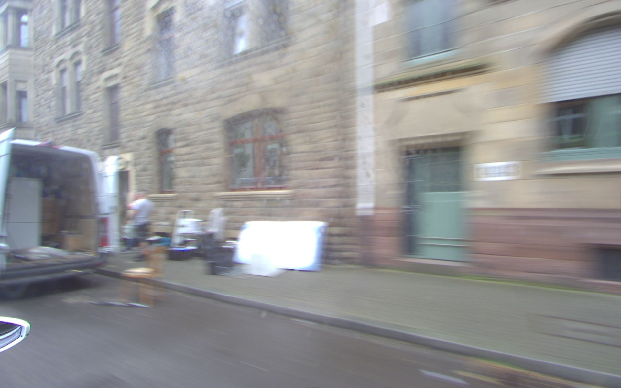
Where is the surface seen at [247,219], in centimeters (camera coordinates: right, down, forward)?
(-160, 47, 805)

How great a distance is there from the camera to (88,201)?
6.57 metres

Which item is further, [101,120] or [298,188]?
[101,120]

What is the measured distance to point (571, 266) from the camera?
4810 millimetres

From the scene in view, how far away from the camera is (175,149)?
970 centimetres

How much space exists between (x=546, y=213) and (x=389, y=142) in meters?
2.87

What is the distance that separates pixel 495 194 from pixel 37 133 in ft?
64.8

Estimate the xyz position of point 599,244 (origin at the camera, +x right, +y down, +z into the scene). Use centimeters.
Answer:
(423, 62, 465)

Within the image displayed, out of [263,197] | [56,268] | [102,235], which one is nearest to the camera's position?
[56,268]

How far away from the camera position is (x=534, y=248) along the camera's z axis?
5073 millimetres

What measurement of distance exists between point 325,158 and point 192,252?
162 inches

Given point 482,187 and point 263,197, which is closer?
point 482,187

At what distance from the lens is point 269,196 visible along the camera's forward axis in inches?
300

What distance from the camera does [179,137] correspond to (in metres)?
9.53

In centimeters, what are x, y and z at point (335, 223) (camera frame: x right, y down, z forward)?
(52, 49, 672)

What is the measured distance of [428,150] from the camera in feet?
20.5

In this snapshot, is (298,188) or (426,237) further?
(298,188)

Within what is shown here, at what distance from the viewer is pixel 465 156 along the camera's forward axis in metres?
5.95

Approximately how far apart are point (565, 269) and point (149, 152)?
1092 centimetres

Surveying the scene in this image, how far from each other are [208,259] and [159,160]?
450 cm

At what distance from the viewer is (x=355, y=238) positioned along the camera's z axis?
666 centimetres

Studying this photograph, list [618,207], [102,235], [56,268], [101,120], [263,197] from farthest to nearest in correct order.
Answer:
[101,120] → [263,197] → [102,235] → [56,268] → [618,207]

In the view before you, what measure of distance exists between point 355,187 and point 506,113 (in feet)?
9.70
